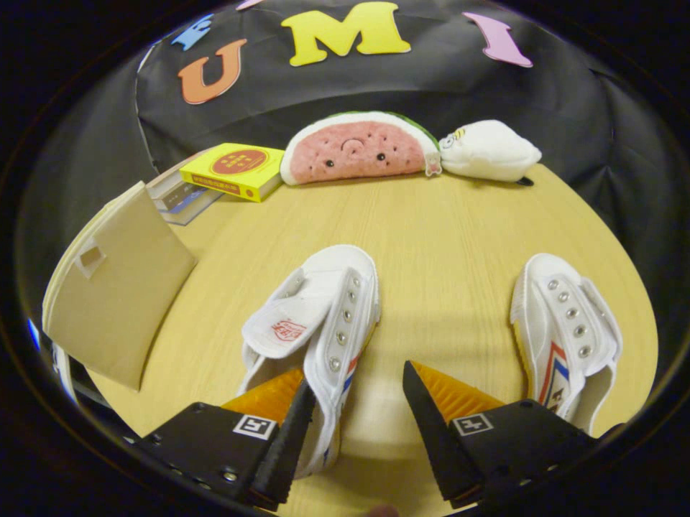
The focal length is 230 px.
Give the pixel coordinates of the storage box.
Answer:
(114,287)

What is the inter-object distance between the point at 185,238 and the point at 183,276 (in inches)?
6.28

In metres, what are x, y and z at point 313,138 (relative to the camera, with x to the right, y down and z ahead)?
(-0.060, -0.243, 0.354)

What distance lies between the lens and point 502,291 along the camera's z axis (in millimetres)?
187

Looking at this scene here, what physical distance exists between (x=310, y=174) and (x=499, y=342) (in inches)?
16.19

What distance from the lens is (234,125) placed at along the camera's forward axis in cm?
58.6

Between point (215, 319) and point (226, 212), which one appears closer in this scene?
point (215, 319)

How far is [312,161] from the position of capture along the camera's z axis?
37.8 centimetres

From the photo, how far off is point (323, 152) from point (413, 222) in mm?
216

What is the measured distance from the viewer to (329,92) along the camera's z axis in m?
0.483

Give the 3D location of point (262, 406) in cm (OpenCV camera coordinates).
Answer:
(-4.2, 8.1, 8.4)

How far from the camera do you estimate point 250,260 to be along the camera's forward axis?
0.984 ft

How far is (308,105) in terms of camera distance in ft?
1.705

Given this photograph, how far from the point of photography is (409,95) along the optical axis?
17.76 inches

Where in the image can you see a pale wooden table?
(445,237)

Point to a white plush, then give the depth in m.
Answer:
(492, 151), 0.290 m

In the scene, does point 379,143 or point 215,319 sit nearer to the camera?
point 215,319

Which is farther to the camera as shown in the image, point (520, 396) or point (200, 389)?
point (200, 389)

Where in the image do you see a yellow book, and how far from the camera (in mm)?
[233, 171], 426 mm

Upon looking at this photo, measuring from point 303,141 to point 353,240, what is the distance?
0.801 feet

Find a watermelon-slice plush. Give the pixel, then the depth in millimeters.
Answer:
(359, 147), 352 millimeters

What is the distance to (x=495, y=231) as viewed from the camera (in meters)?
0.256
